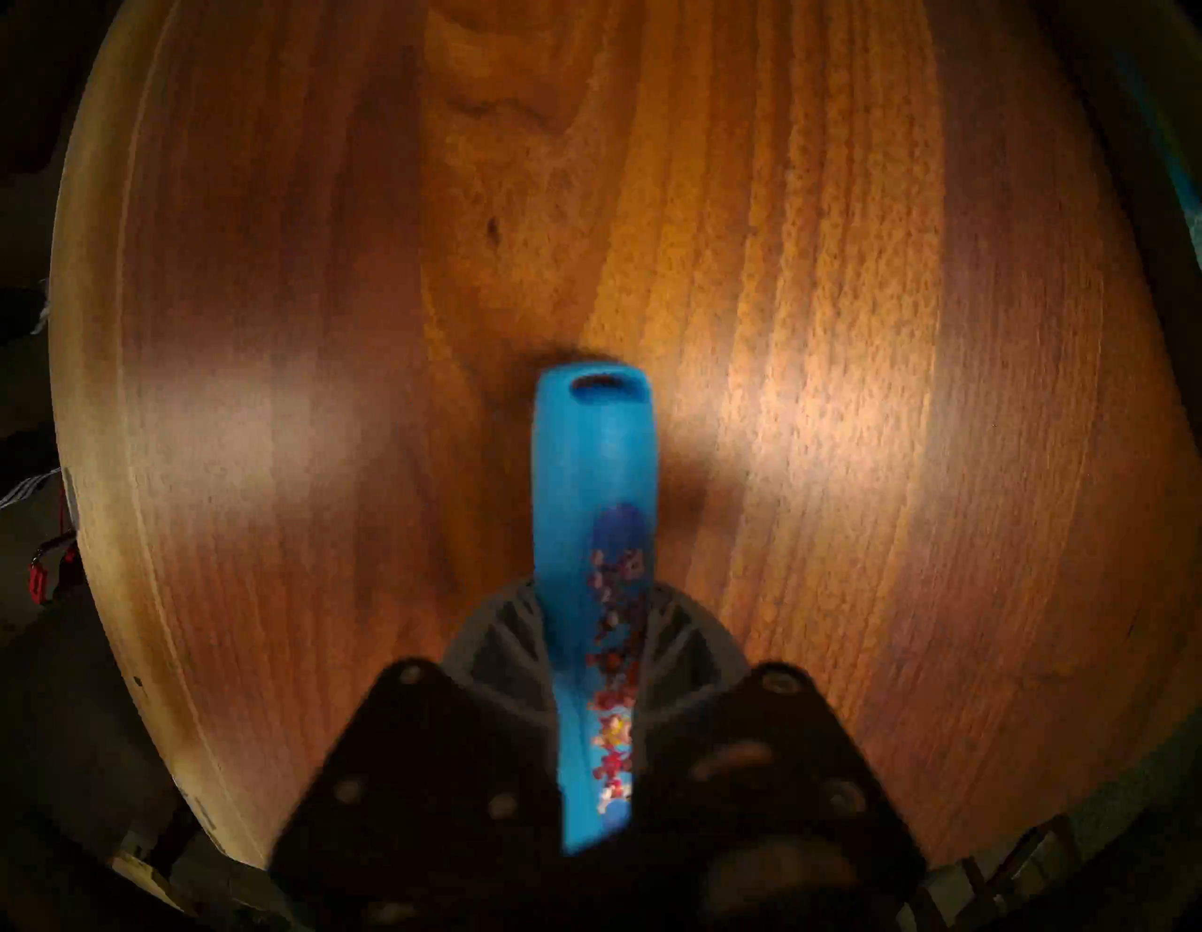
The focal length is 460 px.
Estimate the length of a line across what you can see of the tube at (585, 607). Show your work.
Actual size ≈ 2.3 cm
Edge pixels: (540, 607), (646, 607)
Size in the image = 646 - 540 = 106 px
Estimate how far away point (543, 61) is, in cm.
9.0
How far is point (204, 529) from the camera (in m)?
0.12
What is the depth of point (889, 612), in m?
0.12
